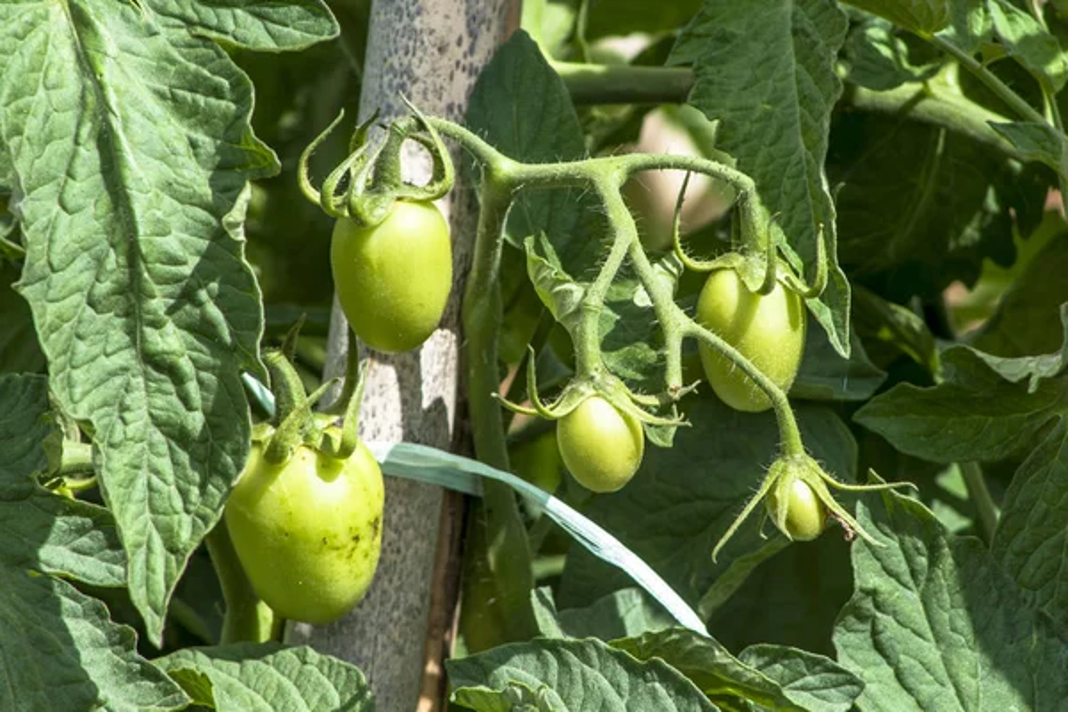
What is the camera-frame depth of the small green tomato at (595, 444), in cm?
198.0
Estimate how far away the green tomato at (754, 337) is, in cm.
201.5
